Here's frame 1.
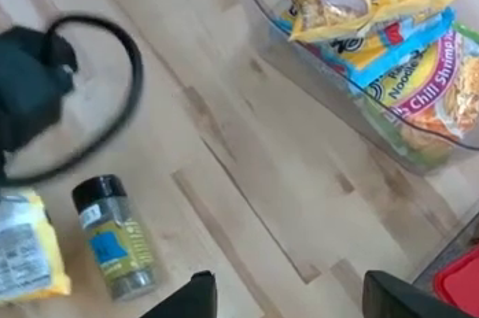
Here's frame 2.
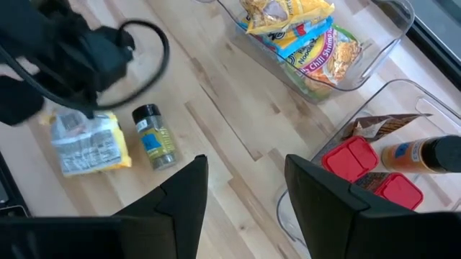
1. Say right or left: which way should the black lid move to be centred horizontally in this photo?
right
